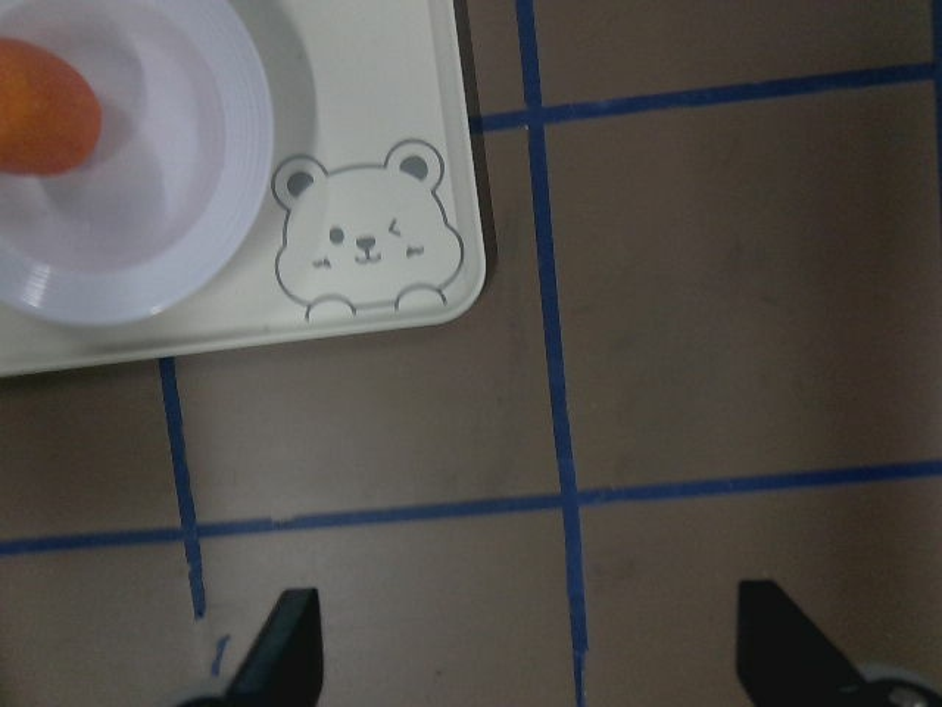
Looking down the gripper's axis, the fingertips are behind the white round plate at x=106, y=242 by 27 cm.
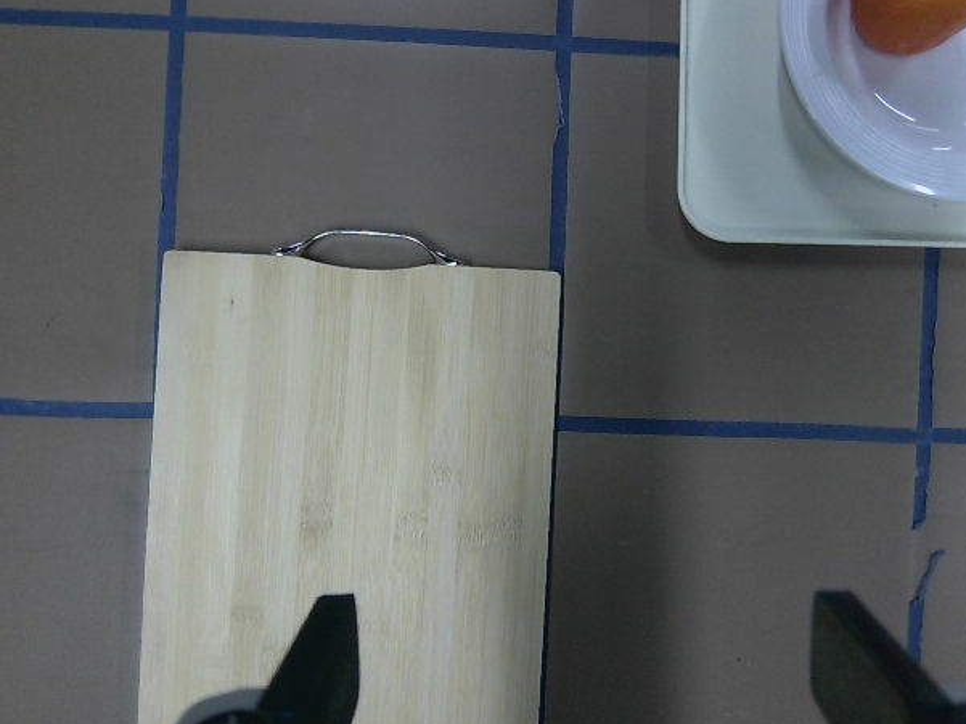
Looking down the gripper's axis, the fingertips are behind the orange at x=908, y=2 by 29 cm.
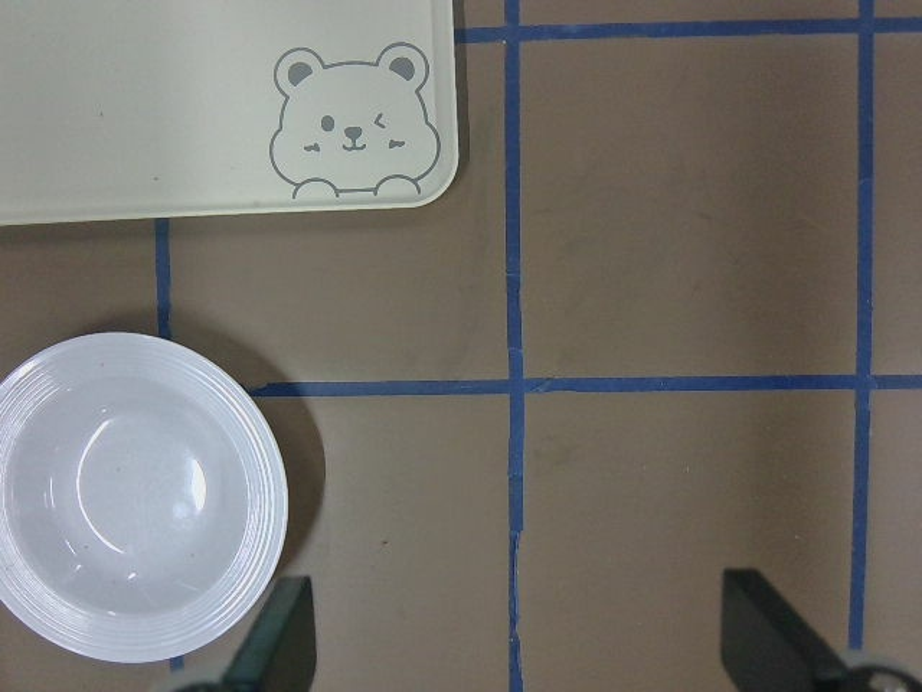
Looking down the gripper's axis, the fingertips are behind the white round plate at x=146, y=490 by 30 cm.
